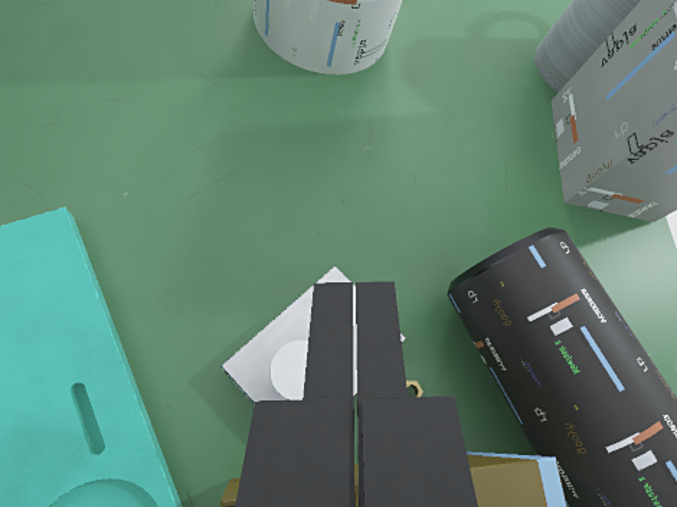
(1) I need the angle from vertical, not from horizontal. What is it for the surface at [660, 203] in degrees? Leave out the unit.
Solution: 0
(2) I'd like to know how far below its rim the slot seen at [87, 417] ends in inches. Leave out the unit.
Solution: 0.2
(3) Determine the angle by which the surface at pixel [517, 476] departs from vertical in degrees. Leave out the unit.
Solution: 90
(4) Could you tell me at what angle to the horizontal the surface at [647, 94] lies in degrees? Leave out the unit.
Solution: 90
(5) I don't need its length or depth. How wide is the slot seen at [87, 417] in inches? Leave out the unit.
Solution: 0.2
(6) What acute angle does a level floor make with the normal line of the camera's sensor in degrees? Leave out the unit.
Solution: 66
